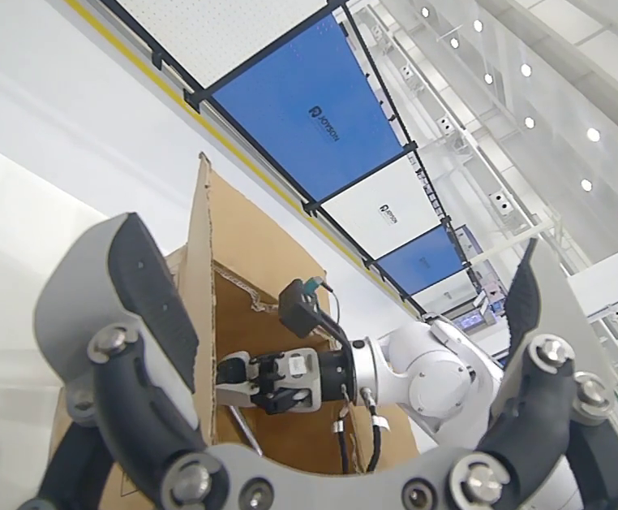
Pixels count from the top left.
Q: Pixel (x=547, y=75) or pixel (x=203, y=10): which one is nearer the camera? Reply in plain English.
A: Pixel (x=203, y=10) is closest.
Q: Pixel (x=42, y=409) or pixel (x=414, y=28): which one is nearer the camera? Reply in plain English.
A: Pixel (x=42, y=409) is closest.
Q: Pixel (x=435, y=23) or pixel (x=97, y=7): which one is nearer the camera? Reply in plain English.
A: Pixel (x=97, y=7) is closest.
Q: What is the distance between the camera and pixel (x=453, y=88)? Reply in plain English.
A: Its depth is about 30 feet.
